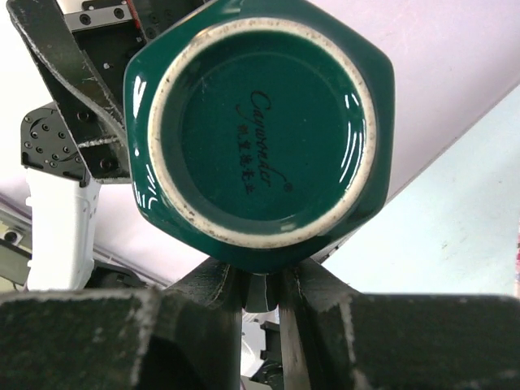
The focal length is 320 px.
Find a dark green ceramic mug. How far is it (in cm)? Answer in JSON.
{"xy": [258, 103], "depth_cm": 8.2}
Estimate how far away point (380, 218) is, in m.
0.658
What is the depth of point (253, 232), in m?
0.080
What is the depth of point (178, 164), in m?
0.081
